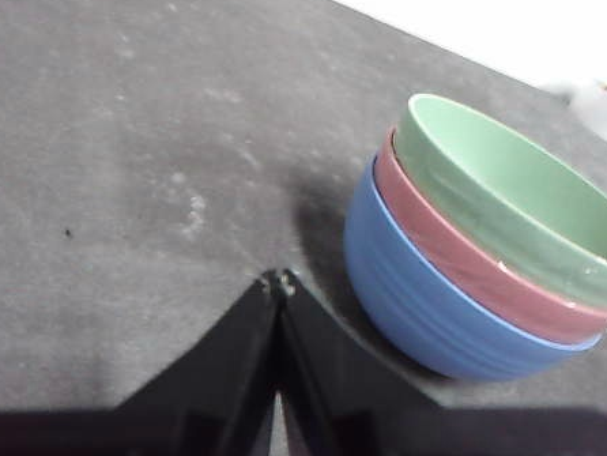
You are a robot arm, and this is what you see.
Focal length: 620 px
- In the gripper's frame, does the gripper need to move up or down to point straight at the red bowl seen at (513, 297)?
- Down.
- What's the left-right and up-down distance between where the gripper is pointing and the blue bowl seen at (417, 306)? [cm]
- 6.5 centimetres right / 9.0 centimetres down.
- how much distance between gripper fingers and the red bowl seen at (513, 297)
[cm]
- Approx. 16.7 centimetres.
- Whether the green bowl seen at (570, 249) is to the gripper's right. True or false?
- True.
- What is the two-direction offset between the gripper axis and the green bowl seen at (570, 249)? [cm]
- 11.8 centimetres right / 4.7 centimetres down.
